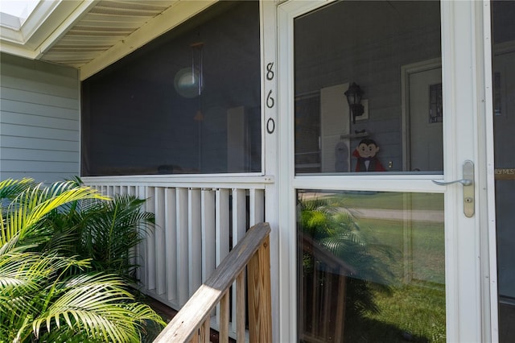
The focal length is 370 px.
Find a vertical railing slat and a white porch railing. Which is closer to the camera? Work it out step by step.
Vertical railing slat: at (236, 238), depth ≈ 224.2 cm
White porch railing: at (189, 229), depth ≈ 257.9 cm
Comparison: 224.2 < 257.9
Answer: vertical railing slat
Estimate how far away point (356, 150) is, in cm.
171.7
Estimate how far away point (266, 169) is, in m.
2.073
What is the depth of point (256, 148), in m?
2.171
